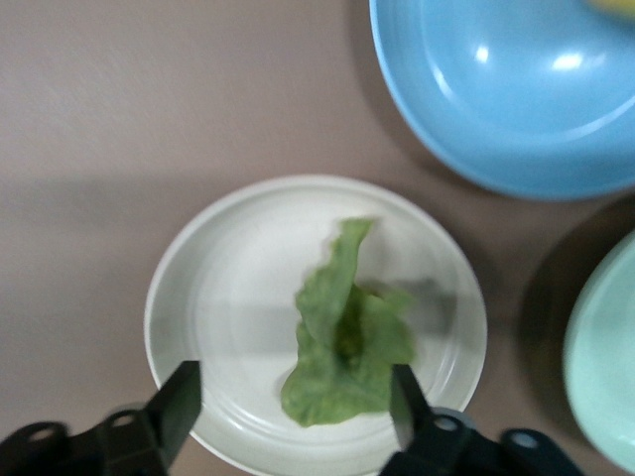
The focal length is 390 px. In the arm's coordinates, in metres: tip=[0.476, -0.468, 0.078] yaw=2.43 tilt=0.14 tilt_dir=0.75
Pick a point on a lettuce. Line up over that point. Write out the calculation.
Lettuce: pixel (342, 331)
Where the gripper would land: (304, 324)
Gap right in the picture ≈ 0.022 m
Gap up in the picture ≈ -0.003 m
Picture right, in the arm's axes = (cos(yaw), sin(yaw)) = (cos(2.43), sin(2.43)) = (-0.757, 0.653)
Picture up, in the arm's axes = (-sin(yaw), cos(yaw)) = (-0.653, -0.757)
Move = gap right · picture right + gap up · picture up = 0.022 · (-0.757, 0.653) + (-0.003) · (-0.653, -0.757) = (-0.015, 0.017) m
New position = tip + move = (0.476, -0.468) + (-0.015, 0.017) = (0.461, -0.451) m
Length of the move = √((-0.015)² + 0.017²) = 0.023 m
Lined up to begin with (within 0.02 m)? 0.023 ≥ 0.02, so no
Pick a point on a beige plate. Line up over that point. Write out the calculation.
Beige plate: pixel (209, 297)
Where the gripper would land: (304, 324)
Gap right in the picture ≈ -0.056 m
Gap up in the picture ≈ 0.013 m
Picture right, in the arm's axes = (cos(yaw), sin(yaw)) = (cos(2.43), sin(2.43)) = (-0.757, 0.653)
Picture up, in the arm's axes = (-sin(yaw), cos(yaw)) = (-0.653, -0.757)
Move = gap right · picture right + gap up · picture up = -0.056 · (-0.757, 0.653) + 0.013 · (-0.653, -0.757) = (0.034, -0.046) m
New position = tip + move = (0.476, -0.468) + (0.034, -0.046) = (0.510, -0.514) m
Length of the move = √(0.034² + (-0.046)²) = 0.057 m
Lined up to begin with (within 0.02 m)? 0.057 ≥ 0.02, so no
